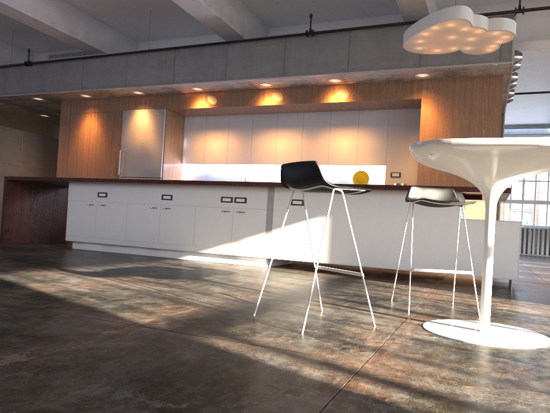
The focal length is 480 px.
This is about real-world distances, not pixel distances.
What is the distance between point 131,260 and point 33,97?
232 inches

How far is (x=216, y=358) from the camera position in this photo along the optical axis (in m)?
1.75

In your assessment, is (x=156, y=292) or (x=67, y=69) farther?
(x=67, y=69)

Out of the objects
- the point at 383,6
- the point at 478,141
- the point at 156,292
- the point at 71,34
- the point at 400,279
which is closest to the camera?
the point at 478,141

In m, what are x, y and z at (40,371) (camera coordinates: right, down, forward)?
(-0.80, 0.49, 1.50)

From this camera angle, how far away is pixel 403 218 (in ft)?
15.9

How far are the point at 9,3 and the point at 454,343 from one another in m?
7.82

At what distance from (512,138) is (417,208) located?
8.98 ft

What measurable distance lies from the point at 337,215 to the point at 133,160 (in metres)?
5.06

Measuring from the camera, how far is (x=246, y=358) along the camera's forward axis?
177 cm

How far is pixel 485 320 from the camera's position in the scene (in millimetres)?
2465

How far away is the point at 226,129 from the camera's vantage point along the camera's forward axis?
8706mm

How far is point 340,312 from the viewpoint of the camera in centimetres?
283

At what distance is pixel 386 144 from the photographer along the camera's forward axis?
7616 mm

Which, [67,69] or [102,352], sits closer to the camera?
[102,352]

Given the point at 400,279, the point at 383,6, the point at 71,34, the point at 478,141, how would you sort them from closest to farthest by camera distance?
the point at 478,141 < the point at 400,279 < the point at 383,6 < the point at 71,34

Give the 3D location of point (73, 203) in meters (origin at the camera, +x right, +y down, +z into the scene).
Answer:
(-3.03, -0.19, 6.50)

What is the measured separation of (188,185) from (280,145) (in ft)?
9.29

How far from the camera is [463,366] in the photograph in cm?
183

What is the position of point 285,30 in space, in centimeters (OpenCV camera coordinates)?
(-17, -326, 835)

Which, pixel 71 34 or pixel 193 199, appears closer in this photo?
pixel 193 199

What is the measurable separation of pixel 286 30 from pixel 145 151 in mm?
3298

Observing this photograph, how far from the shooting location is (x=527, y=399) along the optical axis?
149cm
